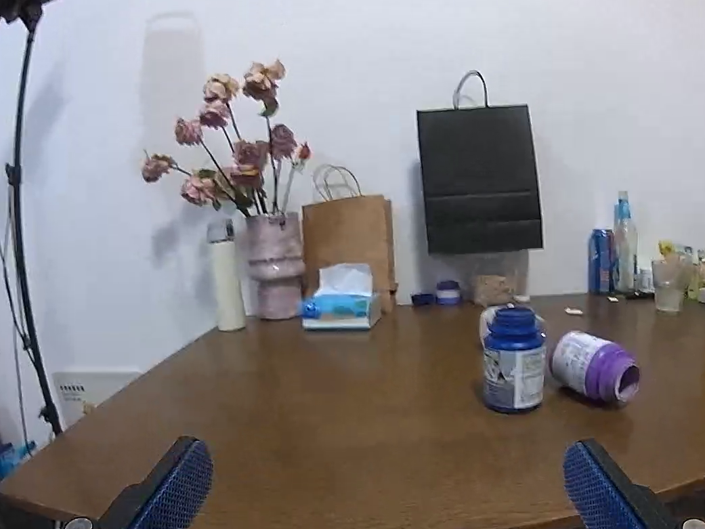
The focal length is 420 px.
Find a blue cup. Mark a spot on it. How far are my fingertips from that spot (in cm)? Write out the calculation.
Where the fingertips would meet: pixel (385, 427), depth ≈ 13.1 cm
Blue cup: pixel (513, 359), depth ≈ 38.5 cm
Forward = object depth − fingertip depth = 38.5 − 13.1 = 25.4 cm
Right of the fingertips ≈ 12.3 cm
Down from the fingertips ≈ 0.4 cm
Straight-line distance = √(forward² + right² + down²) = √(25.4² + 12.3² + 0.4²) = 28.2 cm
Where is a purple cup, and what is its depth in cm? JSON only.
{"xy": [594, 369], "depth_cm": 37.5}
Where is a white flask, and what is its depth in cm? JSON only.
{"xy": [227, 278], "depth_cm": 82.8}
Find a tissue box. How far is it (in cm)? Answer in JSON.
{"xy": [340, 305], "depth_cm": 77.5}
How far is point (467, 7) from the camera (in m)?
0.834
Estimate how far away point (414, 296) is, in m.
0.993
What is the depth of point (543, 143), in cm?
91.6
